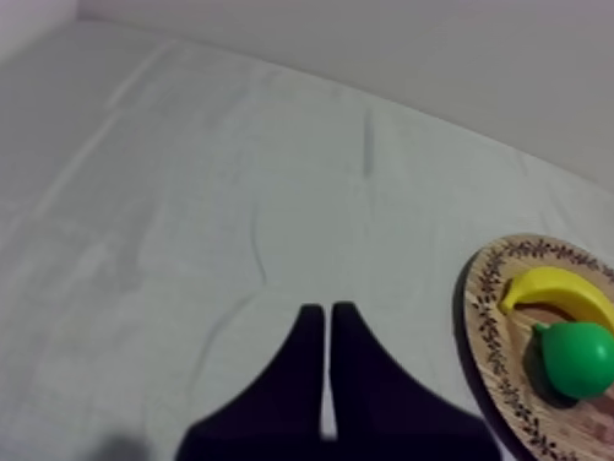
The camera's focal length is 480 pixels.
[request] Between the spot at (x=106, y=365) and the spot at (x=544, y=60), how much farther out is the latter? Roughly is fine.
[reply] 29 cm
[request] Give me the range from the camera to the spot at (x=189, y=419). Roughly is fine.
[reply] 28 cm
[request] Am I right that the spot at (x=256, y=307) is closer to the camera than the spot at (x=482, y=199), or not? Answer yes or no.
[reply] yes
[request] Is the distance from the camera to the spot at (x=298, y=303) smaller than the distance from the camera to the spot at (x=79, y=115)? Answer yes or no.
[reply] yes
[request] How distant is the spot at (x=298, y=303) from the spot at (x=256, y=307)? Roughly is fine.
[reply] 3 cm
